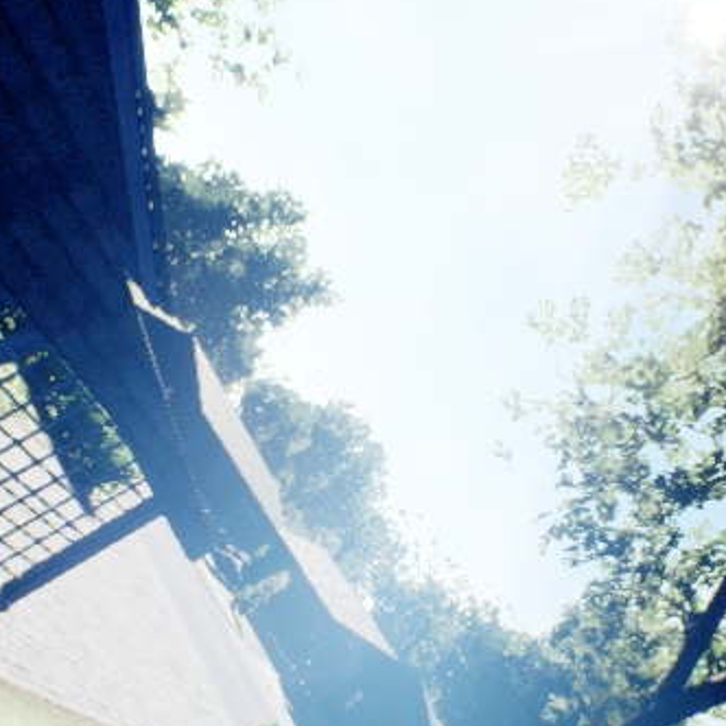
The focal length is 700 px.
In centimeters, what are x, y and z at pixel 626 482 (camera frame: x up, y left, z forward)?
(-297, -640, 1636)

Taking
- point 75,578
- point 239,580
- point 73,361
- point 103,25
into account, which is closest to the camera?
point 103,25

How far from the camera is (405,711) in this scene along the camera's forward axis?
3513 cm

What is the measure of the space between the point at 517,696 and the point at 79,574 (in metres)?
48.5

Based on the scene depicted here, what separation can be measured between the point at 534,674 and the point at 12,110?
184 feet

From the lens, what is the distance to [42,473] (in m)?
18.4

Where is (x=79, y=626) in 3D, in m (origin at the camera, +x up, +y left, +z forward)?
(-5.34, 5.64, 13.52)

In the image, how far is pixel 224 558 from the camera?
43414mm

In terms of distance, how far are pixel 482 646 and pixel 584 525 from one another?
1834 inches

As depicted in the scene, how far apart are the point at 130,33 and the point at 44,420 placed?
2005cm

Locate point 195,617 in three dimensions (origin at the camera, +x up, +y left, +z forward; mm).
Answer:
(-9765, 6311, 25464)

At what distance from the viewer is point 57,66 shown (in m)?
5.54

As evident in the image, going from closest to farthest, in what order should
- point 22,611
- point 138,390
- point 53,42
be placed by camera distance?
point 53,42, point 138,390, point 22,611

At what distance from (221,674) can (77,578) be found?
1020 centimetres

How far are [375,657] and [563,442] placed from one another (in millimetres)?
27612

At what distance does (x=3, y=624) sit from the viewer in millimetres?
10516

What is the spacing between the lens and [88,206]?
5662 mm

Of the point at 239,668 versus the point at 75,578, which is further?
the point at 239,668

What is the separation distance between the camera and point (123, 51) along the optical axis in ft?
17.0

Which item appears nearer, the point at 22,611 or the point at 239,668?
the point at 22,611

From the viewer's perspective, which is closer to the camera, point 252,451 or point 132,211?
point 132,211

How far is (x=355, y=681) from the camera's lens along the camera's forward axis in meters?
41.4

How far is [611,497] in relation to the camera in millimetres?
18119
